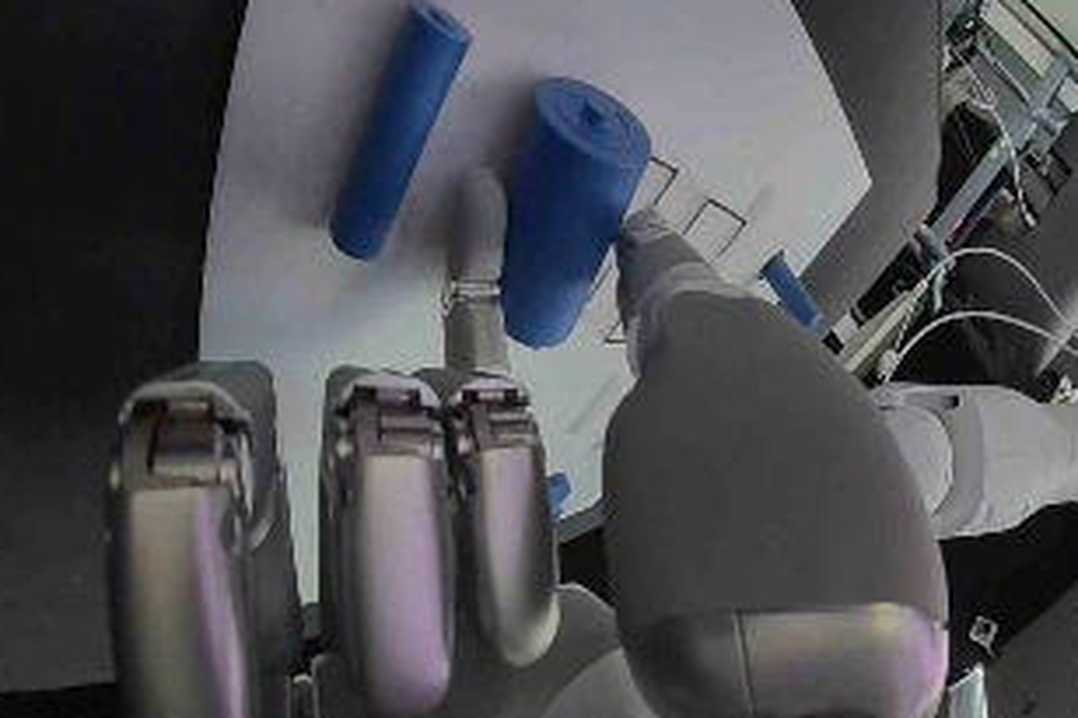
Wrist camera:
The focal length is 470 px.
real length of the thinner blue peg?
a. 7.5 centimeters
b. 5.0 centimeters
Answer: b
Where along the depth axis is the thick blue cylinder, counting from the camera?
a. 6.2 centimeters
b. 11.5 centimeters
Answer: b
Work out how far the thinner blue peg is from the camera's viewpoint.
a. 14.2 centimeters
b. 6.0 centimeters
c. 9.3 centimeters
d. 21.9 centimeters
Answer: c
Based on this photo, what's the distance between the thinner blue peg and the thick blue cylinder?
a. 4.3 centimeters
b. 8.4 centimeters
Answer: a
